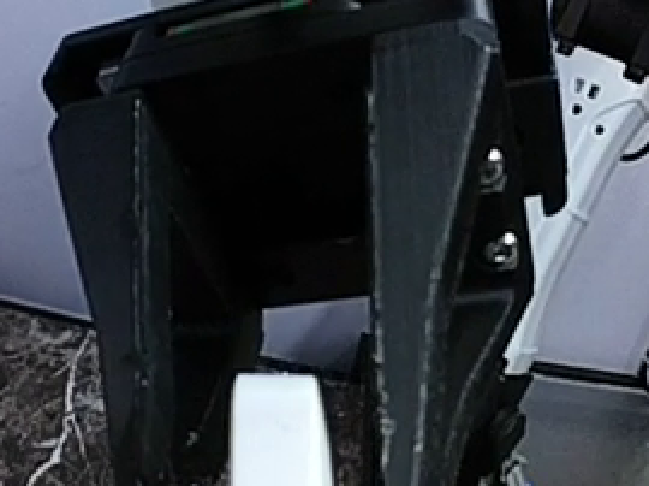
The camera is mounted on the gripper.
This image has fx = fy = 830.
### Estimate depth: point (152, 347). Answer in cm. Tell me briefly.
Somewhere near 12.4 cm.

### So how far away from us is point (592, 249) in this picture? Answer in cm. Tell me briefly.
Roughly 71.7 cm.

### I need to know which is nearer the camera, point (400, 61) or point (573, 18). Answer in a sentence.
That's point (400, 61).

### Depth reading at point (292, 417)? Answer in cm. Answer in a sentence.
The depth is 9.1 cm.

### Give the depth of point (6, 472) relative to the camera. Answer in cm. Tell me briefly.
Estimated at 51.7 cm.

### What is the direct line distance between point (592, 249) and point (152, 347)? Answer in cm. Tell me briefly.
Around 65.0 cm, point to point.

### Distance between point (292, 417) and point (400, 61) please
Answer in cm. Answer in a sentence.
It's about 6.3 cm.

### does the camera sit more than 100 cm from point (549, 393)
no

